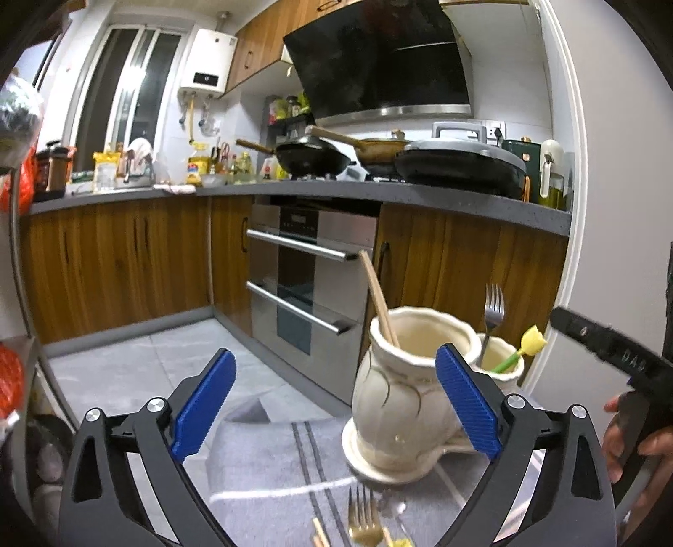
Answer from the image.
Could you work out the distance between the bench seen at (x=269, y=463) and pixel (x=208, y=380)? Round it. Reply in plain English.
I'd say 19 centimetres.
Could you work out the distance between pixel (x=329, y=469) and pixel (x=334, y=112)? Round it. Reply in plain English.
I'd say 151 centimetres.
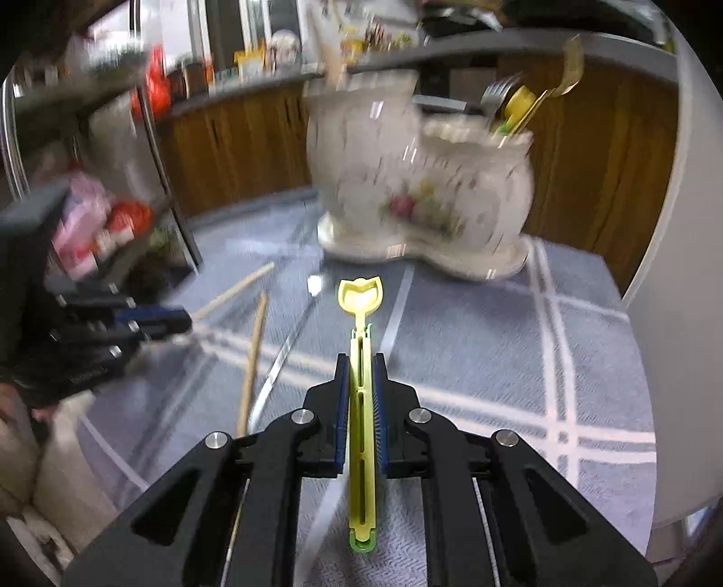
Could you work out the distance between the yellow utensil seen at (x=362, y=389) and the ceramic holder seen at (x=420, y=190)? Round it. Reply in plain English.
I'd say 13 centimetres.
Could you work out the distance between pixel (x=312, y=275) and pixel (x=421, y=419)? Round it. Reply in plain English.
I'd say 19 centimetres.
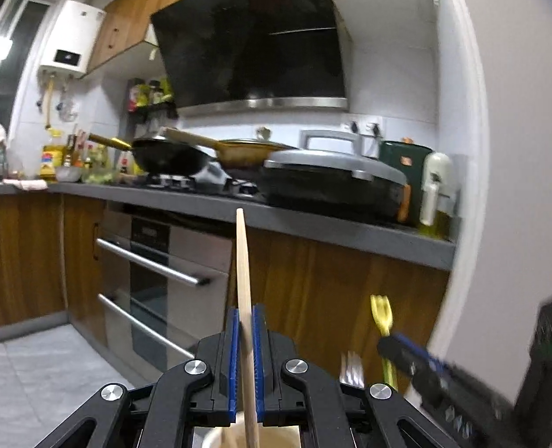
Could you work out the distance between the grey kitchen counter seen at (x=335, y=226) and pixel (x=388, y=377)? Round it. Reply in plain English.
I'd say 31 centimetres.
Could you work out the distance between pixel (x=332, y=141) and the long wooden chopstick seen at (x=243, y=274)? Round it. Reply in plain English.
I'd say 48 centimetres.
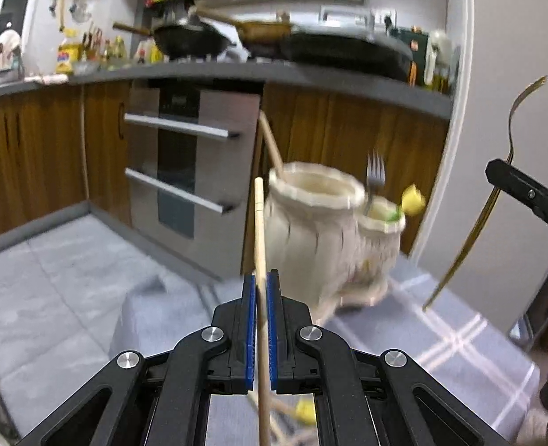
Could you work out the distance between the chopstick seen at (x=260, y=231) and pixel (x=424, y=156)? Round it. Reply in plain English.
I'd say 48 centimetres.
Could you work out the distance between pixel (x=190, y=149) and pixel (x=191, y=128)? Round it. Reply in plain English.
I'd say 10 centimetres.
